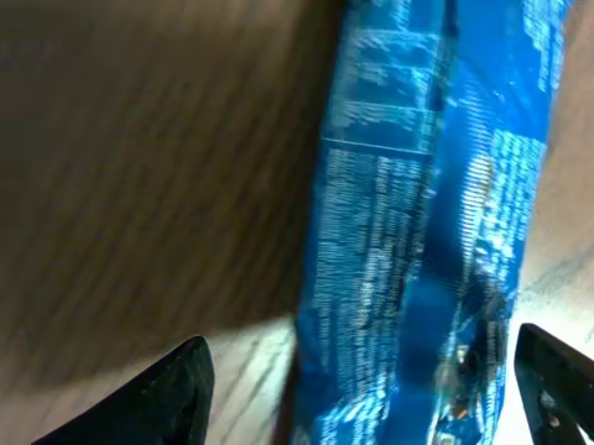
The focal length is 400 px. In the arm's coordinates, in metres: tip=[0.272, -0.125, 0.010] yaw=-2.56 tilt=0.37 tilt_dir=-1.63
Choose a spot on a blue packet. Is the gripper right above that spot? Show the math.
Blue packet: pixel (436, 125)
Where the gripper would land: (352, 366)
Error right in the image ≈ 0.017 m
Error up in the image ≈ 0.056 m
Image right, in the arm's axes = (cos(yaw), sin(yaw)) = (cos(-2.56), sin(-2.56)) = (-0.836, -0.549)
Image up, in the arm's axes = (-sin(yaw), cos(yaw)) = (0.549, -0.836)
Move = error right * image right + error up * image up = 0.017 * (-0.836, -0.549) + 0.056 * (0.549, -0.836) = (0.017, -0.056) m
Target = tip + move = (0.272, -0.125) + (0.017, -0.056) = (0.289, -0.181) m
Distance to move = sqrt(0.017^2 + (-0.056)^2) = 0.059 m
Lined up (within 0.02 m)? 0.059 >= 0.02, so no
